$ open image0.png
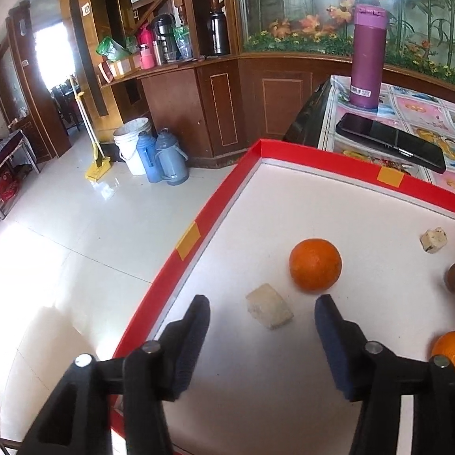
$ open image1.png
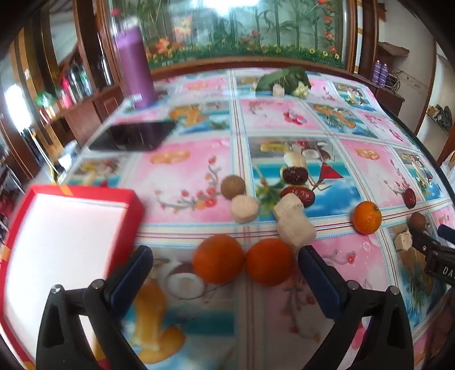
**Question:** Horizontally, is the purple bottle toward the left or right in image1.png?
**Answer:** Left.

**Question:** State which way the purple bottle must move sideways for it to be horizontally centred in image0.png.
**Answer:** Left.

